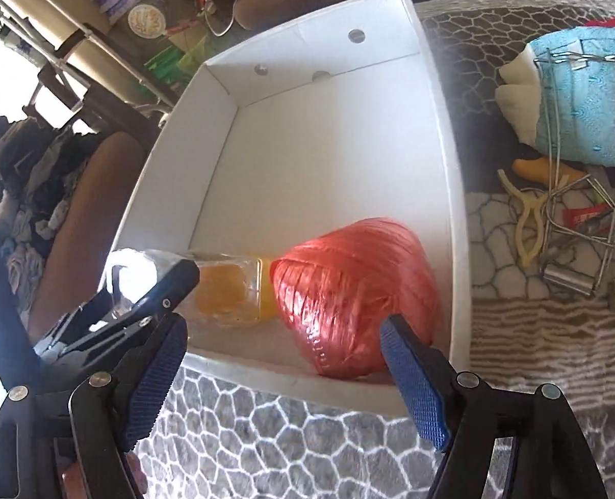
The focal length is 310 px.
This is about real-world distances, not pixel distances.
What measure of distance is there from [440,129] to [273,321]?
0.699 feet

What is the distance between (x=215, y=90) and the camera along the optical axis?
42.0cm

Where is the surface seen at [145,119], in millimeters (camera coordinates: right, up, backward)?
(-512, 412, -840)

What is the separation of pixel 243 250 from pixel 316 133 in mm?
167

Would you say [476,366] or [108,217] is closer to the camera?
[476,366]

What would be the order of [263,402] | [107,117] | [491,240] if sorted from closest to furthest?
[491,240] < [263,402] < [107,117]

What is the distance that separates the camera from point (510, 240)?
0.22 m

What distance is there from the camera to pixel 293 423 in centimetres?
24.2

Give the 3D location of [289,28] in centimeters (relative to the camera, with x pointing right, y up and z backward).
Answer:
(-1.8, 28.2, -33.0)

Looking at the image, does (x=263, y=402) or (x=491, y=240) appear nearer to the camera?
(x=491, y=240)

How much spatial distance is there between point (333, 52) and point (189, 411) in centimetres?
47.4

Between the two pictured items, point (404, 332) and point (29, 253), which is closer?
point (404, 332)

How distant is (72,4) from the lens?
951 mm

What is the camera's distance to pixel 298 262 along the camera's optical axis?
0.614 feet

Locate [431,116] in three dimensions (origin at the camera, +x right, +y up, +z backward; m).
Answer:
(0.134, 0.138, -0.293)

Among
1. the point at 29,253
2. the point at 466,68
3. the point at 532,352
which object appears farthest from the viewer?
the point at 29,253

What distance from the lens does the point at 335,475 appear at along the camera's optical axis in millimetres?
206

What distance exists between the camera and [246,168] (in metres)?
0.40

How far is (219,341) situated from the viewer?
11.91 inches

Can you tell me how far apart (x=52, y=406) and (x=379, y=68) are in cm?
44.6

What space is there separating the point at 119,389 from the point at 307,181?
29.7 centimetres

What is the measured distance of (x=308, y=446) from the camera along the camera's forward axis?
0.744 feet

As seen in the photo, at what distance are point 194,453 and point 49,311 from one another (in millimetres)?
643
